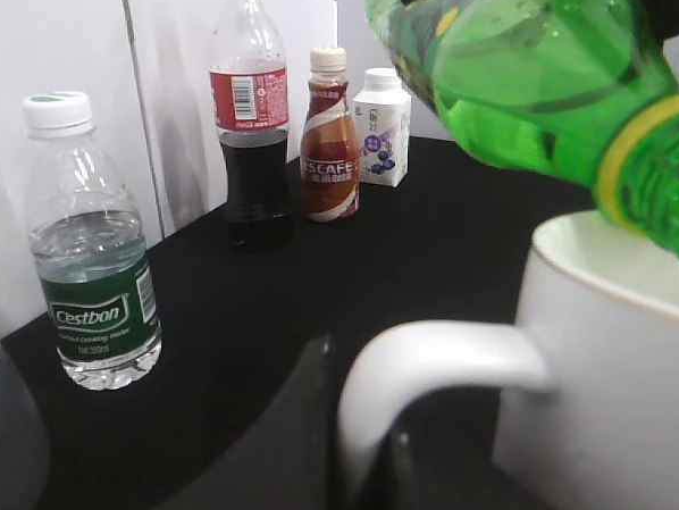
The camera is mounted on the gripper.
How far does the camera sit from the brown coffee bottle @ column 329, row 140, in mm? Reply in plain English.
The brown coffee bottle @ column 329, row 140 has a depth from the camera of 521 mm.
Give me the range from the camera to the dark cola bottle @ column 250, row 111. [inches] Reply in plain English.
The camera sees the dark cola bottle @ column 250, row 111 at a depth of 17.4 in.
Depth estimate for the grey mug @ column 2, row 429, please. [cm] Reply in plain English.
The grey mug @ column 2, row 429 sits 24.1 cm from the camera.
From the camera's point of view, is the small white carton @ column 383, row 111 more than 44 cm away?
yes
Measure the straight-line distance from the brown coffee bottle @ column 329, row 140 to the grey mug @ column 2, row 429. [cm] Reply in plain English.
The actual distance between the brown coffee bottle @ column 329, row 140 and the grey mug @ column 2, row 429 is close to 35.9 cm.
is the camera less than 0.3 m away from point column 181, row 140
no
